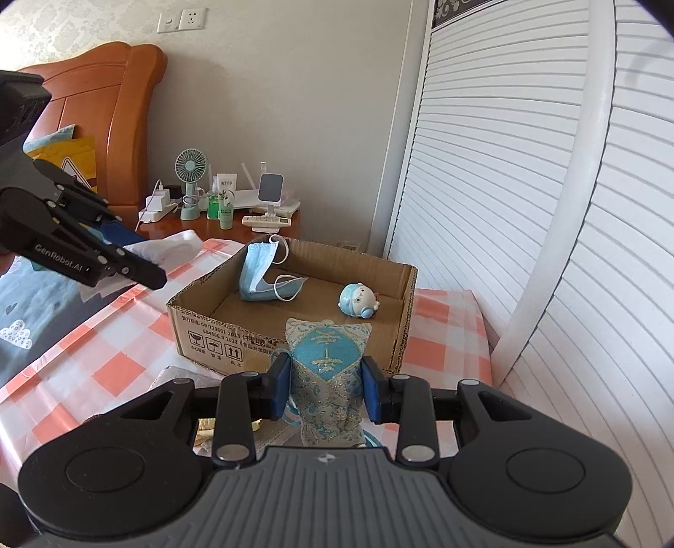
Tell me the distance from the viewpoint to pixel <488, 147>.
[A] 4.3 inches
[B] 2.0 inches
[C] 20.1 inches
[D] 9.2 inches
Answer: [C]
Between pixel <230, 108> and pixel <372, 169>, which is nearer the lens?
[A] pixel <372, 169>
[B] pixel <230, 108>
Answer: [B]
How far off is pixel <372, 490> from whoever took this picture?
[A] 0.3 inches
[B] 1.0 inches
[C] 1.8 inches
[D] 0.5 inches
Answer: [C]
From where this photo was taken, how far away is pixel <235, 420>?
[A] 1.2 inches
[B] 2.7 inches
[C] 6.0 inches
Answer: [B]
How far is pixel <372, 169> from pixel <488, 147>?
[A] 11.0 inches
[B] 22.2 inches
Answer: [B]
